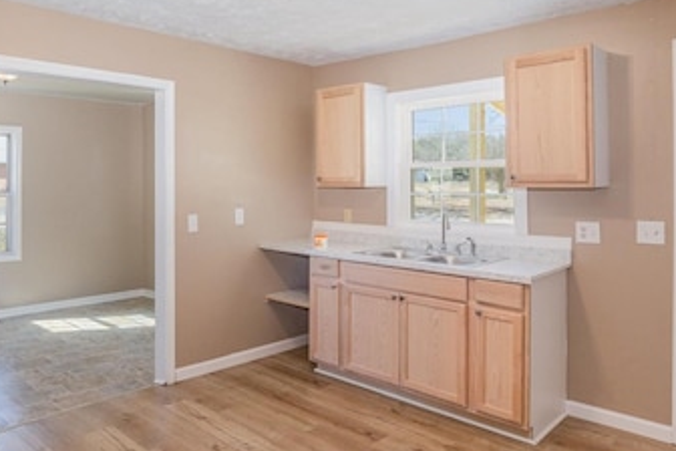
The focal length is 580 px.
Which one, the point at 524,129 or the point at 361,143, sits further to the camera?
the point at 361,143

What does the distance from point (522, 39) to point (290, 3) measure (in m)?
1.54

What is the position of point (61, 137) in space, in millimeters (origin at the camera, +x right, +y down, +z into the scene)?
(-3190, -1007, 6222)

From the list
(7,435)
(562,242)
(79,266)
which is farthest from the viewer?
(79,266)

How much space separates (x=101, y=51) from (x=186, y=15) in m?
0.60

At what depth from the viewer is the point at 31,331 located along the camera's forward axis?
17.3ft

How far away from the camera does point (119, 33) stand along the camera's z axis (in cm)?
354

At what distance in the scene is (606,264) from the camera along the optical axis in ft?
11.8

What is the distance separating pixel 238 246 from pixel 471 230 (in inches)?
67.5

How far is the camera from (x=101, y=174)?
663 cm

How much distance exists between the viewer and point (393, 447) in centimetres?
320

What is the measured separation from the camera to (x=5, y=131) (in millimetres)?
5753

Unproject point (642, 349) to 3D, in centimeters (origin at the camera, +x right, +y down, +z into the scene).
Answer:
(167, 68, 350)

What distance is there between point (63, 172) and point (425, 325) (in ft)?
15.4

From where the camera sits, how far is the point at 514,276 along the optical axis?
3237 millimetres

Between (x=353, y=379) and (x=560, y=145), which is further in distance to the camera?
(x=353, y=379)

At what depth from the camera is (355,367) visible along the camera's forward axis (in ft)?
13.2

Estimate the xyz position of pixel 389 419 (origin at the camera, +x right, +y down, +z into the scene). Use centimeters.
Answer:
(28, 116, 357)

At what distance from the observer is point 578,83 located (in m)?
3.31

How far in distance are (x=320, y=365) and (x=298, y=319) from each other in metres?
0.75

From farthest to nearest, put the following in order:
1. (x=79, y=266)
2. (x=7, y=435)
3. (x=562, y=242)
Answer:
(x=79, y=266) > (x=562, y=242) > (x=7, y=435)

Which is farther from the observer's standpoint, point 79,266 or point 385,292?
point 79,266

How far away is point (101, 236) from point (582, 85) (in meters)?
5.46
